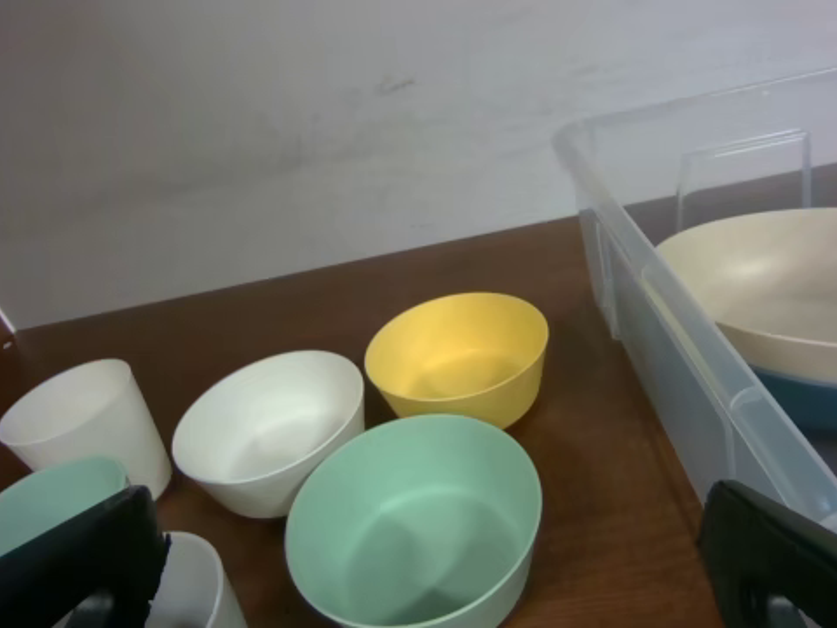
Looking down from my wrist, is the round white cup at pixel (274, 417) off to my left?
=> Yes.
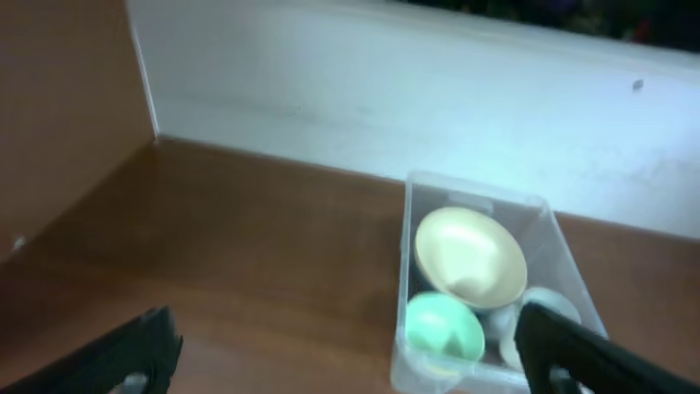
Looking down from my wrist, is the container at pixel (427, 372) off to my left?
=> No.
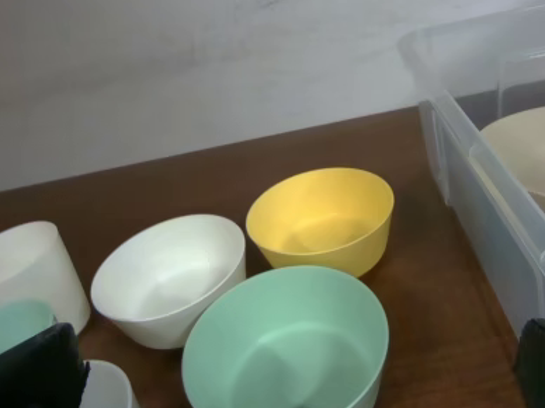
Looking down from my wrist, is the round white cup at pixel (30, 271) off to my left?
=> Yes.
